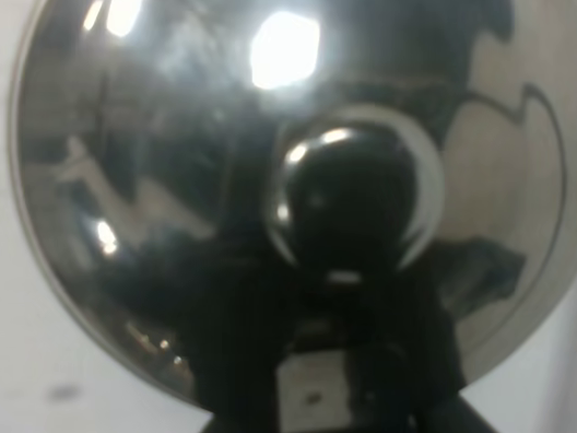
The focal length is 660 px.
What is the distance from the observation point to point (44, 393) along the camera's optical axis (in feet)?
1.080

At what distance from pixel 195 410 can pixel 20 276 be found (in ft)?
0.389

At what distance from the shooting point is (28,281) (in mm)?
315

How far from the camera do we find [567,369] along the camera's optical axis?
496 millimetres

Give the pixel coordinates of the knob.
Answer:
[349,198]

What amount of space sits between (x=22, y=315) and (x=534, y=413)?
357 mm

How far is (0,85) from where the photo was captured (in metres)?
0.295

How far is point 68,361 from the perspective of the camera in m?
0.331

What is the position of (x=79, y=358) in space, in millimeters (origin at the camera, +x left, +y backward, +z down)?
(102, -333, 69)

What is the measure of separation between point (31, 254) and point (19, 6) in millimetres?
110

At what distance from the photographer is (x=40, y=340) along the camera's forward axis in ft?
1.061

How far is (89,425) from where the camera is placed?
1.121 ft

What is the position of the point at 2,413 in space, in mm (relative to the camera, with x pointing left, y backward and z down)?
(135, -323, 93)

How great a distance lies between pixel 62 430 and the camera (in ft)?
1.103

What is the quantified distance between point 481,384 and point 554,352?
0.069 m
